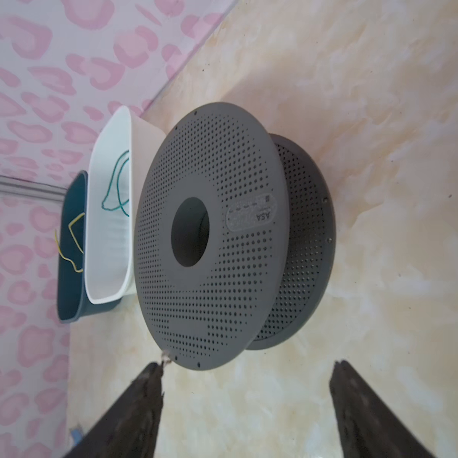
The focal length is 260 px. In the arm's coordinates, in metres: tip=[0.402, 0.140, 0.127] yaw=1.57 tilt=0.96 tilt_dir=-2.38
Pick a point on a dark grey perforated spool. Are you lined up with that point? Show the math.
Dark grey perforated spool: pixel (310, 258)
Going straight down, the gripper lands at: (361, 330)
Error right in the image ~ -0.035 m
Error up in the image ~ 0.048 m
Image right, in the arm's axes = (cos(yaw), sin(yaw)) = (cos(1.57), sin(1.57)) = (0.001, 1.000)
Image up, in the arm's axes = (-sin(yaw), cos(yaw)) = (-1.000, 0.001)
Move = error right * image right + error up * image up = -0.035 * (0.001, 1.000) + 0.048 * (-1.000, 0.001) = (-0.048, -0.035) m
Goal = tip + move = (0.402, 0.140) + (-0.048, -0.035) = (0.354, 0.105) m
Distance to move = sqrt((-0.048)**2 + (-0.035)**2) = 0.059 m
Lined up (within 0.02 m)? 0.059 >= 0.02, so no
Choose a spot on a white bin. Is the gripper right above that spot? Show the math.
White bin: pixel (111, 234)
Going straight down, the gripper lands at: (361, 330)
Error right in the image ~ -0.383 m
Error up in the image ~ 0.101 m
Image right, in the arm's axes = (cos(yaw), sin(yaw)) = (cos(1.57), sin(1.57)) = (0.001, 1.000)
Image up, in the arm's axes = (-sin(yaw), cos(yaw)) = (-1.000, 0.001)
Move = error right * image right + error up * image up = -0.383 * (0.001, 1.000) + 0.101 * (-1.000, 0.001) = (-0.101, -0.383) m
Goal = tip + move = (0.402, 0.140) + (-0.101, -0.383) = (0.301, -0.243) m
Distance to move = sqrt((-0.101)**2 + (-0.383)**2) = 0.396 m
Lined up (within 0.02 m)? 0.396 >= 0.02, so no
